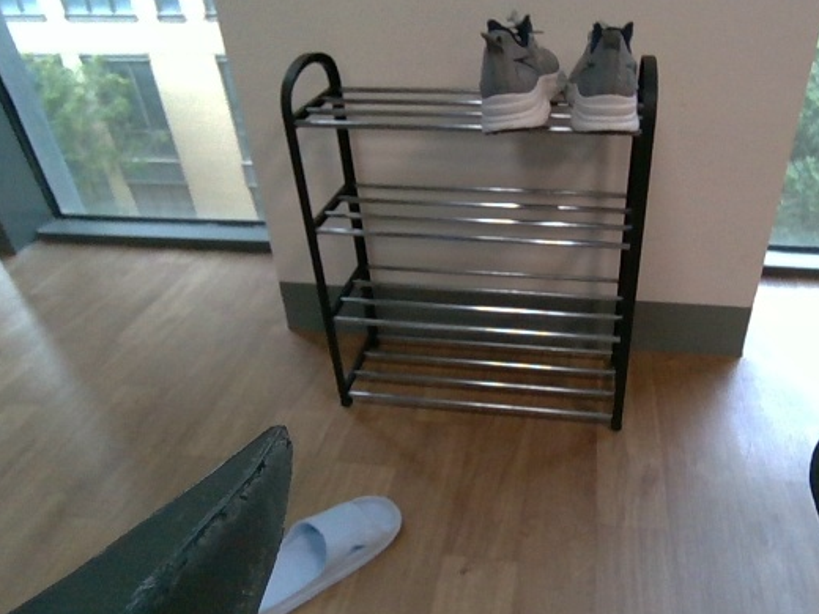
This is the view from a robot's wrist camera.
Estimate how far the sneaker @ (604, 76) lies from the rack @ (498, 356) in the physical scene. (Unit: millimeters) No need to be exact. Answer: 580
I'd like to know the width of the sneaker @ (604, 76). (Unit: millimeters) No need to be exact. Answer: 77
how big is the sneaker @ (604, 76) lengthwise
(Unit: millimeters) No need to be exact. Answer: 117
